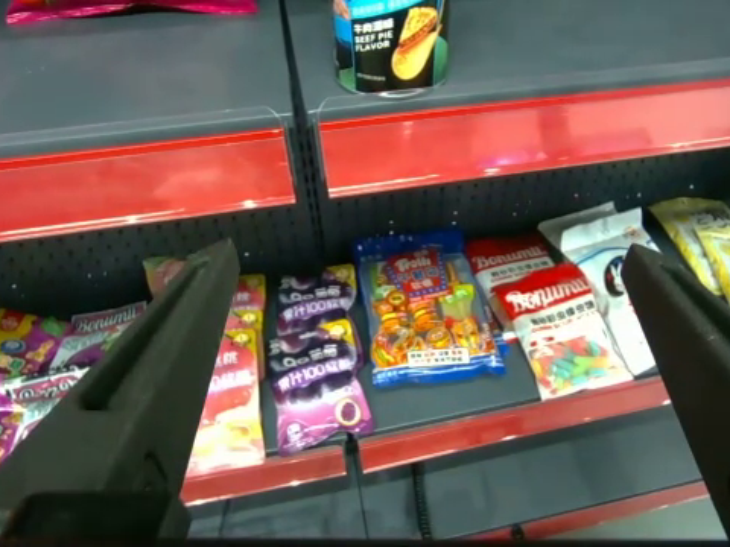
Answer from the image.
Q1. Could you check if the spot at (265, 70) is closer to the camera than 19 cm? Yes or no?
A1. no

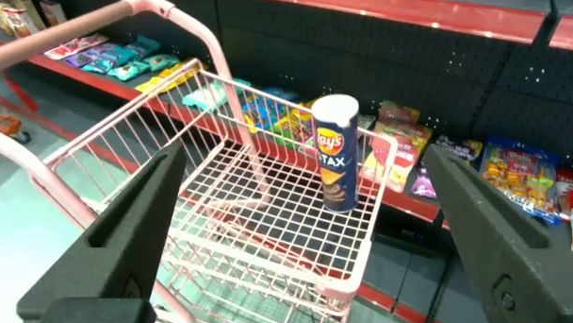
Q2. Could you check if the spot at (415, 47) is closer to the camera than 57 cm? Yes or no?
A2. no

